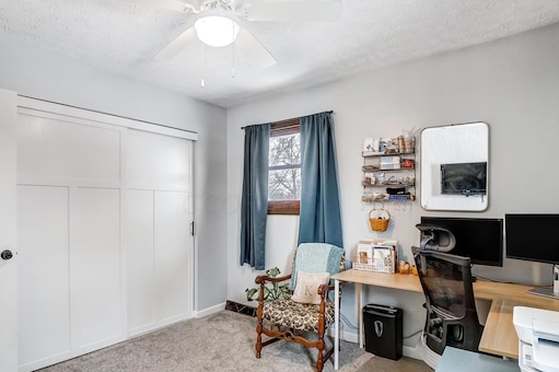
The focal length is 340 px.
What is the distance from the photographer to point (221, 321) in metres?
3.71

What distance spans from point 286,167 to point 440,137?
1.55 meters

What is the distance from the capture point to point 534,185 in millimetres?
2587

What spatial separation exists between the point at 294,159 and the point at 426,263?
1933 millimetres

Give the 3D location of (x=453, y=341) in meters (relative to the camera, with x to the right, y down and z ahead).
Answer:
(1.03, 0.94, 2.11)

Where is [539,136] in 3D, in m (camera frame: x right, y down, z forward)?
(1.81, -0.34, 2.59)

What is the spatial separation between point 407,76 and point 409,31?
60 cm

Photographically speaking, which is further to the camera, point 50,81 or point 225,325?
point 225,325

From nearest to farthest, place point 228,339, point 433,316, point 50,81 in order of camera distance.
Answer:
1. point 433,316
2. point 50,81
3. point 228,339

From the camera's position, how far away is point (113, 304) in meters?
3.03

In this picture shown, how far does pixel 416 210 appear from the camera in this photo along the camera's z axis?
3.04 meters

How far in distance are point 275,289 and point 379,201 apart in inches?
50.3

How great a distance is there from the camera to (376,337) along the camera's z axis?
115 inches

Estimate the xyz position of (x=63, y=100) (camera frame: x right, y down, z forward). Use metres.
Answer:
(-1.80, -0.71, 2.77)

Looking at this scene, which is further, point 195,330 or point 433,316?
point 195,330

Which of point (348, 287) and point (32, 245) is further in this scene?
point (348, 287)

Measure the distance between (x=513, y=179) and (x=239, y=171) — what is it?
269 cm

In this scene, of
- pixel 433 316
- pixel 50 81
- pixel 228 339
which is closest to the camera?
pixel 433 316

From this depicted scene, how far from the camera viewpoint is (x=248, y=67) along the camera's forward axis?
3.12 meters

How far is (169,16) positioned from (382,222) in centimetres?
233

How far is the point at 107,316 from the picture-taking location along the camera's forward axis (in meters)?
2.99

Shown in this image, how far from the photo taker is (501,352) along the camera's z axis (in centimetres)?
142

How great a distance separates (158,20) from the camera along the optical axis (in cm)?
230
